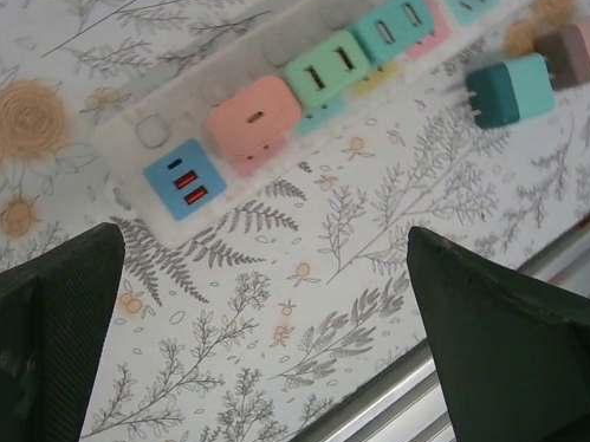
- If the gripper's shell got scuffed by the loose teal plug at 512,89, which side, left or right in the camera's view, would the scuff least likely be on?
- left
- If a person looks straight into the lens, is the teal square plug at 396,25 on their left side relative to the pink square plug at 253,115?
- yes
- From the camera's perspective, is 'to the left of the teal square plug at 396,25' a wrong description of where the loose teal plug at 512,89 is?
- yes
- Which way should the gripper drift, right or left, to bump into the loose pink plug at 585,49?
- right
- If you kept only the pixel columns with index below width / 2, would the loose pink plug at 585,49 still be visible?
- no
